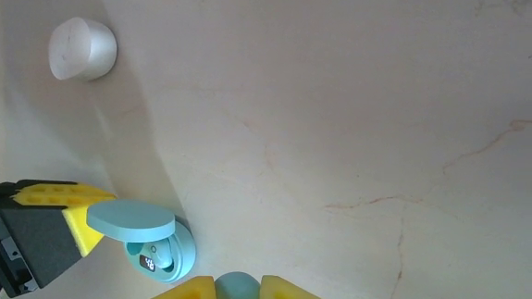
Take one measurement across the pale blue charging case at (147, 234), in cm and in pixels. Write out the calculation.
Real size: about 6.5 cm
Edge pixels: (110, 201), (188, 271)
Size in the image = sqrt((188 - 110)^2 + (271 - 201)^2) = 105 px
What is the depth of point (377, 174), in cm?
16.3
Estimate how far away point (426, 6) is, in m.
0.145
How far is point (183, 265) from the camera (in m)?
0.221
